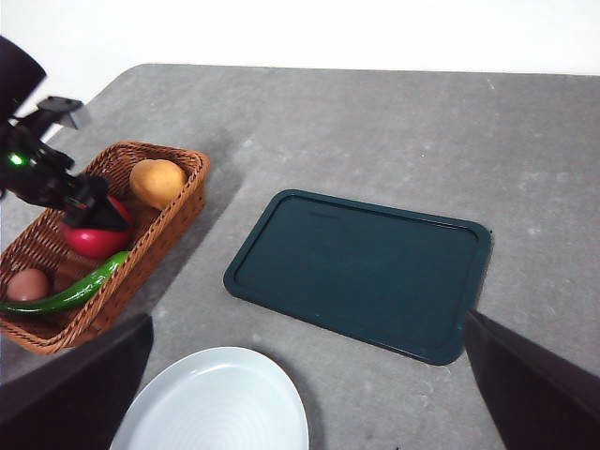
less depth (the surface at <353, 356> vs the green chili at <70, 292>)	the surface at <353, 356>
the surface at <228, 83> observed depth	795mm
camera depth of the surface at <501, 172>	502mm
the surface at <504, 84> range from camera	599mm
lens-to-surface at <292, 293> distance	460mm
